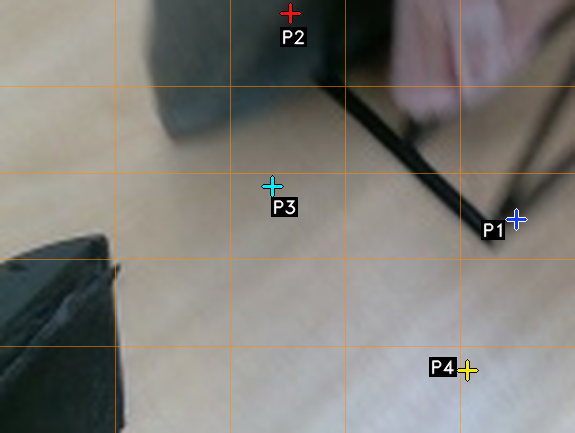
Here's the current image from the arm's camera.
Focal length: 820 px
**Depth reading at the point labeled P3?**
8.5 inches

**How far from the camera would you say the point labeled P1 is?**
7.8 inches

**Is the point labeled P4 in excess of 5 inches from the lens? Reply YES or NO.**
YES

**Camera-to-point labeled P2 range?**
7.6 inches

